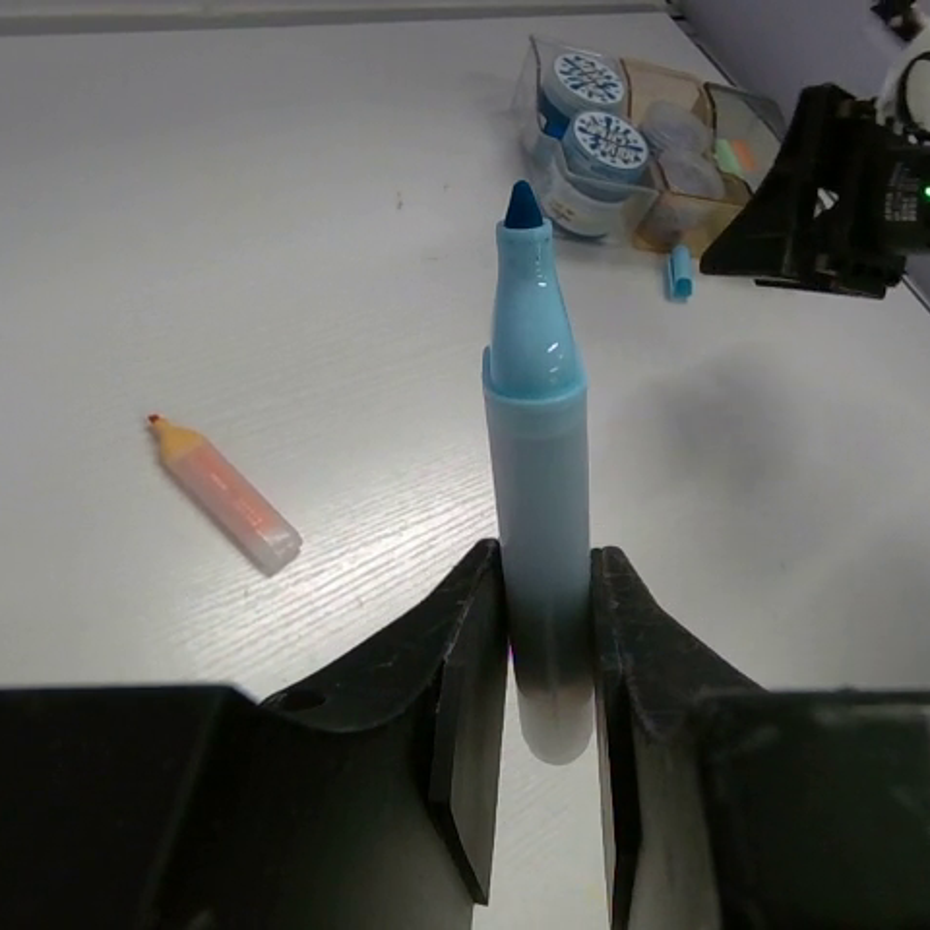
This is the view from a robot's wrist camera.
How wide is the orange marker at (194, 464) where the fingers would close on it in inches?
About 0.9 inches across.
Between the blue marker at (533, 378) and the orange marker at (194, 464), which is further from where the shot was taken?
The orange marker is deeper.
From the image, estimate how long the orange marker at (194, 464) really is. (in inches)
I'd say 4.0 inches.
